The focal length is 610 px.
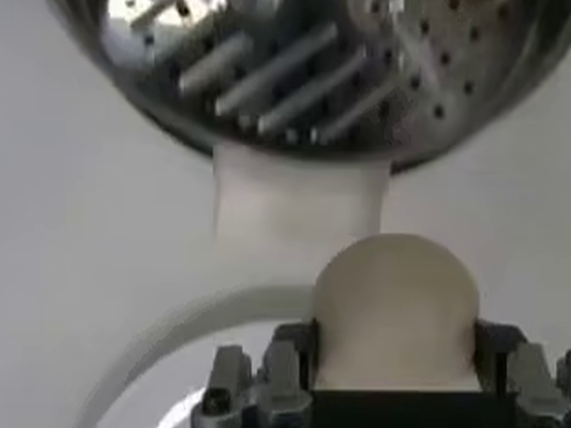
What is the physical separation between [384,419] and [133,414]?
1.126ft

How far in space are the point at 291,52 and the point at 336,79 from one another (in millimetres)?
31

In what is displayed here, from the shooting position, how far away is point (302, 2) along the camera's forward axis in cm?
35.3

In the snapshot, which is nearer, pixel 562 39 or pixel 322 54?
pixel 562 39

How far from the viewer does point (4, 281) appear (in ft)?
1.60

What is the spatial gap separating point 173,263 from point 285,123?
185mm

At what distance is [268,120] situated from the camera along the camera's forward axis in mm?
349

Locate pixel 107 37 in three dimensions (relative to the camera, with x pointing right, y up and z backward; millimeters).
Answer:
(-96, 97, -346)

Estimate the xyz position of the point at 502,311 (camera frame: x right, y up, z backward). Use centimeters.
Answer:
(17.8, -8.0, -48.2)

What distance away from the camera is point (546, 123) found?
49.3cm

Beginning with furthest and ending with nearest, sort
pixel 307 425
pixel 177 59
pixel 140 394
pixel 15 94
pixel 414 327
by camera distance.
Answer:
1. pixel 15 94
2. pixel 140 394
3. pixel 177 59
4. pixel 414 327
5. pixel 307 425

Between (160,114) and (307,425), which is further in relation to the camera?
(160,114)

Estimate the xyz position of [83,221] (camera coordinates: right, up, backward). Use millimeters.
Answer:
(-152, -5, -490)

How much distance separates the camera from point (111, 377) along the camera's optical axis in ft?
1.58

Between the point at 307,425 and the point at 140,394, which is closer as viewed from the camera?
the point at 307,425

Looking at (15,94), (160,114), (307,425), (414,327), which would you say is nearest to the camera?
(307,425)

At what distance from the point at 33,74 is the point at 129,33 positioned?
189 mm

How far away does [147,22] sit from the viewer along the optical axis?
347 mm

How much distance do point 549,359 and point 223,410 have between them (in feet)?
1.34

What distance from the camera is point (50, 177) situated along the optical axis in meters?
0.49

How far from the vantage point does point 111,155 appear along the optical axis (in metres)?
0.49

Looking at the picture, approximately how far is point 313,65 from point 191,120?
0.326ft

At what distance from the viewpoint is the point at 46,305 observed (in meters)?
0.48
